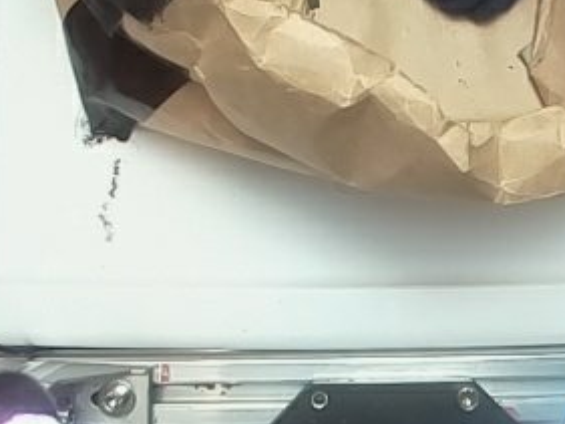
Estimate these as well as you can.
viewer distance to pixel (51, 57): 307 mm
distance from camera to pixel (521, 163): 194 mm
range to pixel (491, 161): 193 mm
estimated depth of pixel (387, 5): 297 mm
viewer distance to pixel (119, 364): 306 mm
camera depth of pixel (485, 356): 301 mm
